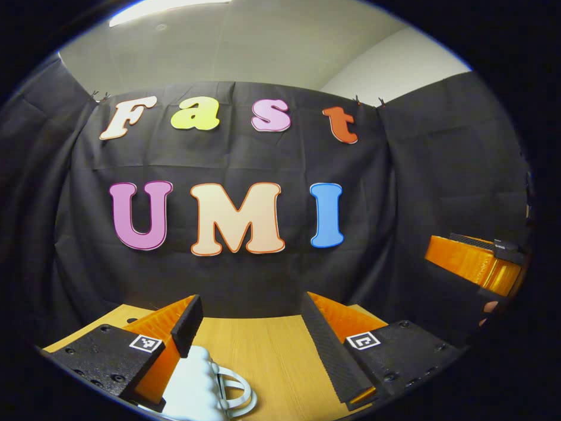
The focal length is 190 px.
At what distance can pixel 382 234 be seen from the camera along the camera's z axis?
830mm

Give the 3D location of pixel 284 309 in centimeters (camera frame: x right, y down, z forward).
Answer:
(3.2, 46.9, 70.4)

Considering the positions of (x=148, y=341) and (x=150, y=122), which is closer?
(x=148, y=341)

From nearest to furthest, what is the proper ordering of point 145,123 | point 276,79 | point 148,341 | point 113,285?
point 148,341 → point 113,285 → point 145,123 → point 276,79

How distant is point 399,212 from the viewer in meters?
0.821

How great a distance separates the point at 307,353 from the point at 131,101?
5.029 feet

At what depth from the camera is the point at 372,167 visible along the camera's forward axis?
88.7 cm

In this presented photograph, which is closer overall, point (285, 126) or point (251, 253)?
point (251, 253)

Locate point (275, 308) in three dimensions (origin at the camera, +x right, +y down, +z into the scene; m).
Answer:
(-0.006, 0.461, 0.696)

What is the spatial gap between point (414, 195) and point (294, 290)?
0.776 m

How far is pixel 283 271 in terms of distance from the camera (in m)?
0.717

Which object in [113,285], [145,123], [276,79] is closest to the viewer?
[113,285]

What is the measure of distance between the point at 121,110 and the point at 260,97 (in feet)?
2.581

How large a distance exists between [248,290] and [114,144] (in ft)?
3.239

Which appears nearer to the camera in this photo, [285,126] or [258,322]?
[258,322]

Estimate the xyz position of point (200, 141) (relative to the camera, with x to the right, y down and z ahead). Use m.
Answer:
(-0.330, -0.337, 0.707)

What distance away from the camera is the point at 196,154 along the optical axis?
695mm

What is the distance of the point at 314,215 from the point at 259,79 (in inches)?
99.37

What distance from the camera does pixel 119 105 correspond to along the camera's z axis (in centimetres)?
61.3

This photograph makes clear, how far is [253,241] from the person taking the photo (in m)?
0.700

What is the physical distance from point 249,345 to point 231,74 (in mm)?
3049

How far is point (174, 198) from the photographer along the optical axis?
648 mm

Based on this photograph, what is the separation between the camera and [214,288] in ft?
2.126
